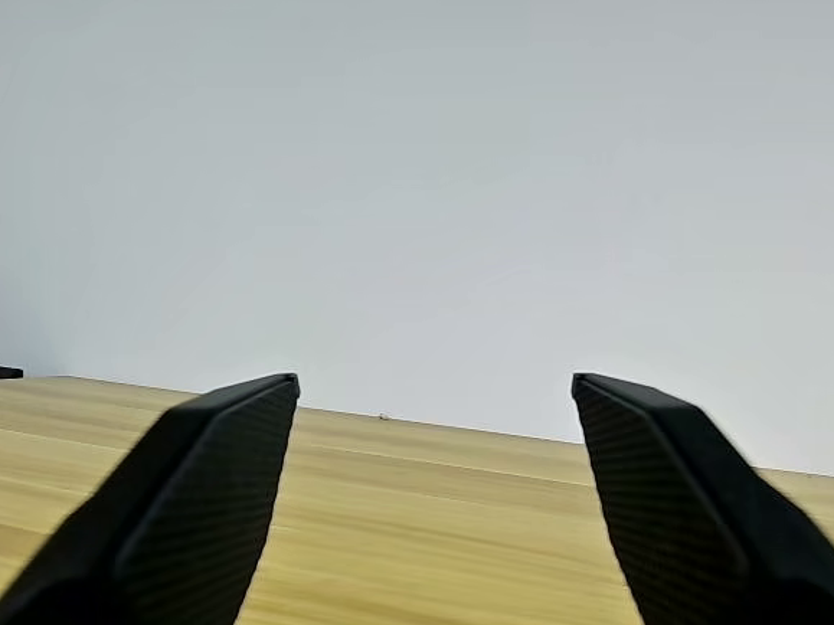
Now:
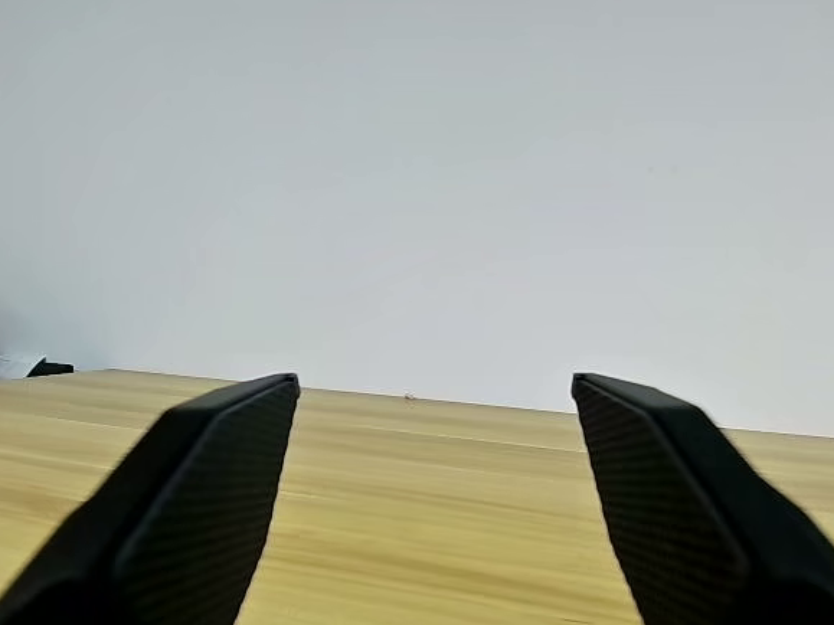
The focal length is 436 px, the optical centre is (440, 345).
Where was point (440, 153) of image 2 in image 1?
[426, 170]
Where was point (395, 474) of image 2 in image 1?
[364, 502]
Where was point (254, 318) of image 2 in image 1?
[224, 329]
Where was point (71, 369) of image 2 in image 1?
[20, 374]
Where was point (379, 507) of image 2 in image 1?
[344, 540]
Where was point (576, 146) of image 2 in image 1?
[563, 171]
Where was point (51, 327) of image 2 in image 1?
[5, 329]
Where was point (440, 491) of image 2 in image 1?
[411, 523]
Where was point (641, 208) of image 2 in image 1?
[625, 236]
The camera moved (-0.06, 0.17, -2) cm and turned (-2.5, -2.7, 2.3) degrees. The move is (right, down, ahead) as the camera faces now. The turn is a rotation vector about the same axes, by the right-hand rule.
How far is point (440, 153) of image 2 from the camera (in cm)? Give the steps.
Match in image 1: (426, 170)
Lens distortion: small
With the camera's turn undone = (426, 170) rotated by (2.5, 2.7, -2.3) degrees = (439, 148)
Parallax in y = 148 - 153 = -5 px, too small to triangulate
Depth: about 64.4 cm
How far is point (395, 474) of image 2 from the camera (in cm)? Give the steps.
Match in image 1: (364, 502)
Lens distortion: small
With the camera's turn undone = (364, 502) rotated by (2.5, 2.7, -2.3) degrees = (392, 482)
Parallax in y = 482 - 474 = 8 px, too small to triangulate
Depth: about 42.1 cm
